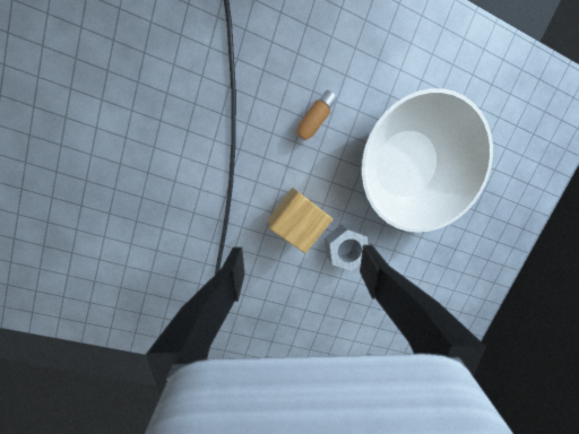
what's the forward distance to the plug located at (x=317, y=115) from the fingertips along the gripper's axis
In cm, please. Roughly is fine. 9
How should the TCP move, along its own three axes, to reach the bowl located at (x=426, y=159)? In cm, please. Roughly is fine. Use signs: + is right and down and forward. (13, -5, 11)
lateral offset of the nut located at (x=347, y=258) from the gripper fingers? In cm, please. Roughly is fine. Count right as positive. 5
